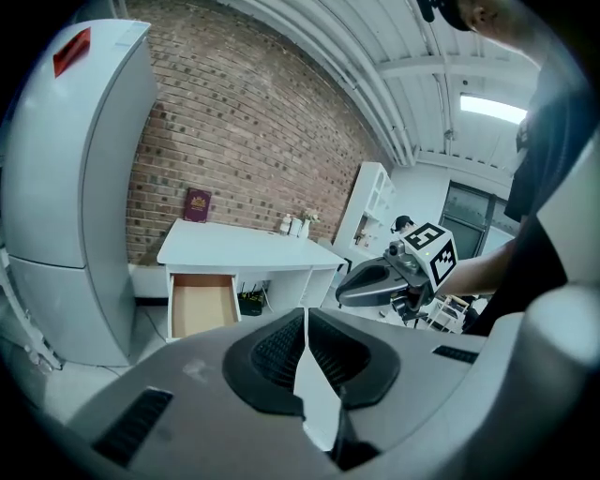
### In this image, which is closer: point (x=260, y=168) or point (x=307, y=263)?
point (x=307, y=263)

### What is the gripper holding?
The gripper in the foreground doesn't appear to be holding anything.

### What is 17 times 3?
51

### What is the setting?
It is an indoor room with a brick wall, a white desk and a tall, pale cabinet or fridge.

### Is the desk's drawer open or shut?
The drawer is open.

